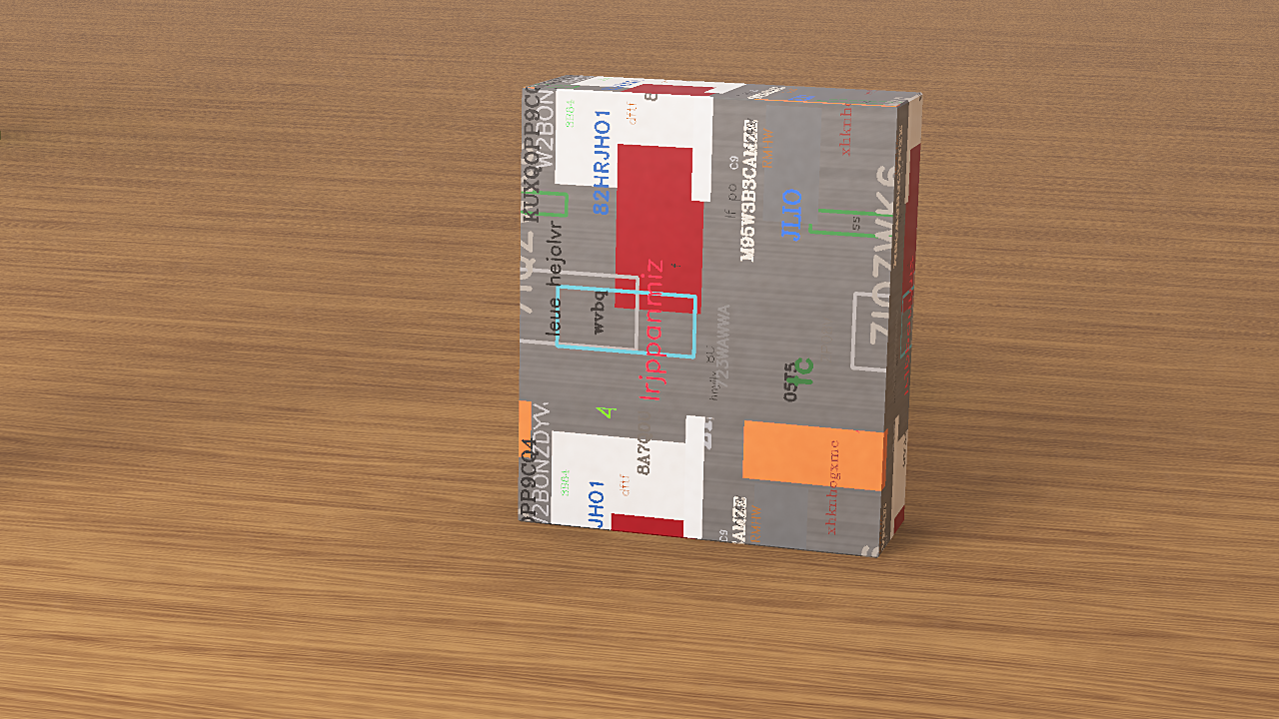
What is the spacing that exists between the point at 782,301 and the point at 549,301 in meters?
0.105

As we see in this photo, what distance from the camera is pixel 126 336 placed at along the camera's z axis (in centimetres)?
146.2

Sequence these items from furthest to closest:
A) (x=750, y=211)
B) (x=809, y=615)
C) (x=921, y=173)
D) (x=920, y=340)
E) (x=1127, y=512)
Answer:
(x=921, y=173) > (x=920, y=340) > (x=1127, y=512) > (x=750, y=211) > (x=809, y=615)

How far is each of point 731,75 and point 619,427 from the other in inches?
80.68

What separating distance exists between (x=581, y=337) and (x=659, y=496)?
0.257ft

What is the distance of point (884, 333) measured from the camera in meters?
1.024

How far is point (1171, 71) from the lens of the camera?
324.2cm

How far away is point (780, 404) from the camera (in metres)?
1.043

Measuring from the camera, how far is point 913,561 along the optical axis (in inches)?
41.01

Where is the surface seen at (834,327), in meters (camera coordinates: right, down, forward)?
(0.083, -0.014, 1.029)

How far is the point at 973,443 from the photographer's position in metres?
1.245

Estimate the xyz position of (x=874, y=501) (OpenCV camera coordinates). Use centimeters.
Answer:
(10.0, 6.1, 104.0)

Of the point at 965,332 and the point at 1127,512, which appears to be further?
the point at 965,332

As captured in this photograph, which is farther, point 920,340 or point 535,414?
point 920,340

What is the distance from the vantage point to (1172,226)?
6.409ft

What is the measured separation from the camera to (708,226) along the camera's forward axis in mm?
1036

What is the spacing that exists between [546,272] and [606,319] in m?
0.033
